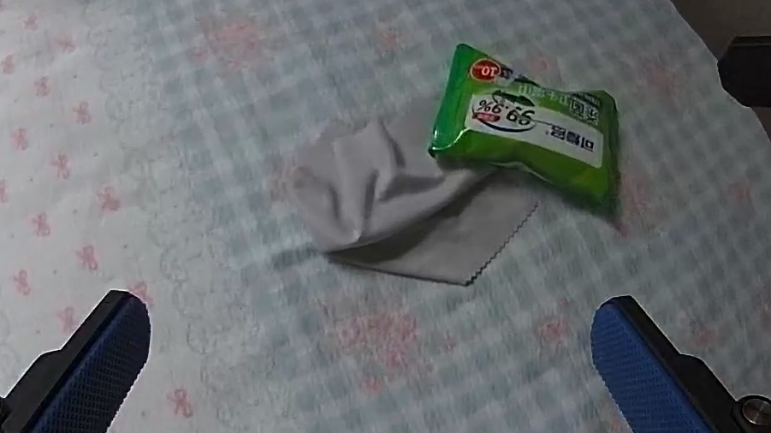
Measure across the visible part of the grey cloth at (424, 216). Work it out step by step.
Real span ≈ 11.6 cm
Edge pixels: (326, 128), (482, 268)
Span in pixels = √((482 - 326)² + (268 - 128)²) = 210 px
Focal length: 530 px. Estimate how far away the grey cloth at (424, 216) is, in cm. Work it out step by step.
Distance from the camera = focal length · real span / span in pixels = 530 · 11.6 / 210 = 29.3 cm
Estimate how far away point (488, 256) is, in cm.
27.6
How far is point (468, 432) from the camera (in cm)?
23.6
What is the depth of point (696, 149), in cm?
31.0
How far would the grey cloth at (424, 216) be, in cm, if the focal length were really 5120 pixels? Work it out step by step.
Distance from the camera = focal length · real span / span in pixels = 5120 · 11.6 / 210 = 282.8 cm
